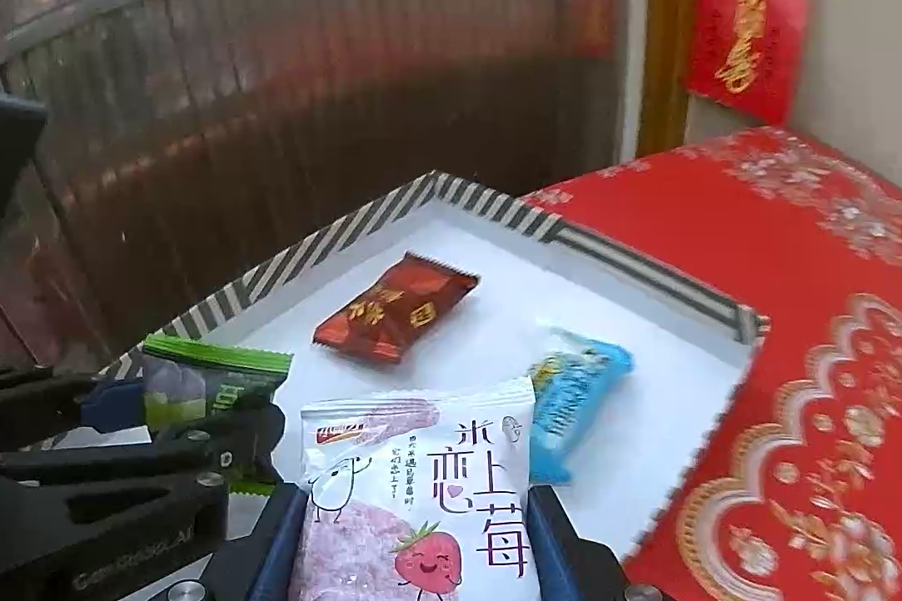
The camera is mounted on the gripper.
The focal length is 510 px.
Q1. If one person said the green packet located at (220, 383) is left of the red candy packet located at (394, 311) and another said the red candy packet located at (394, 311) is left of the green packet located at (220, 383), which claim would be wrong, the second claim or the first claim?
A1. the second claim

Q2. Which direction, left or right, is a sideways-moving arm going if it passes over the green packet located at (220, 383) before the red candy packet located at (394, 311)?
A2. right

